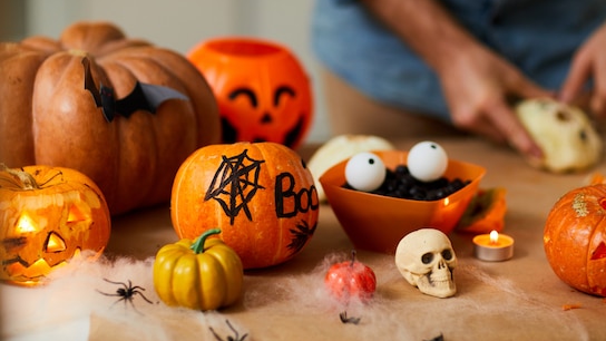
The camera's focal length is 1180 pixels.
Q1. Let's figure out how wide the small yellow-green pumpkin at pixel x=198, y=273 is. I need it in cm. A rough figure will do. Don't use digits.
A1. Eight centimetres

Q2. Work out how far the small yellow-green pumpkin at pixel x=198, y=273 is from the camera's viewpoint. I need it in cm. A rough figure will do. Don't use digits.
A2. One hundred four centimetres

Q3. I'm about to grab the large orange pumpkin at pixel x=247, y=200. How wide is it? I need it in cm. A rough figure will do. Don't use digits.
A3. Fourteen centimetres

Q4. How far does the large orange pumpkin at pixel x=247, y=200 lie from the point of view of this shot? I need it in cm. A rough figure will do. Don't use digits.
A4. One hundred thirteen centimetres

